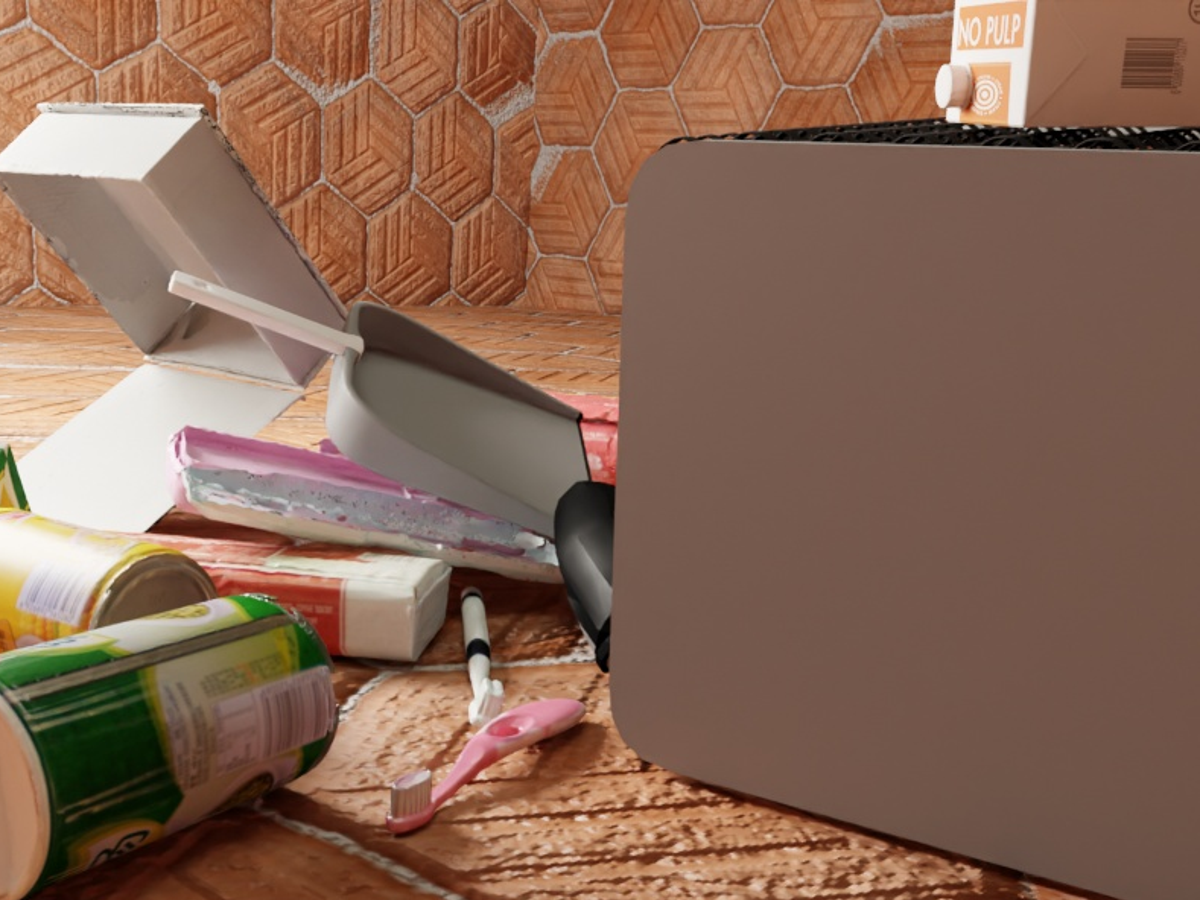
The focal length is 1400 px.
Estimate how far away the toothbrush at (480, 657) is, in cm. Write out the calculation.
Edges: (474, 587), (483, 725)
True size across the line of sight ≈ 6.1 cm
Size in pixels = √((483 - 474)² + (725 - 587)²) = 138 px
Depth = focal length · true size / size in pixels = 1400 · 6.1 / 138 = 61.9 cm
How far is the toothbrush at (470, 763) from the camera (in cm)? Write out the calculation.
Edges: (385, 827), (575, 700)
True size across the line of sight ≈ 8.1 cm
Size in pixels = √((575 - 385)² + (827 - 700)²) = 229 px
Depth = focal length · true size / size in pixels = 1400 · 8.1 / 229 = 49.5 cm
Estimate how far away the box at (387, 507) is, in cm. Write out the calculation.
Edges: (173, 474), (553, 547)
True size across the line of sight ≈ 20.4 cm
Size in pixels = √((553 - 173)² + (547 - 474)²) = 387 px
Depth = focal length · true size / size in pixels = 1400 · 20.4 / 387 = 73.8 cm
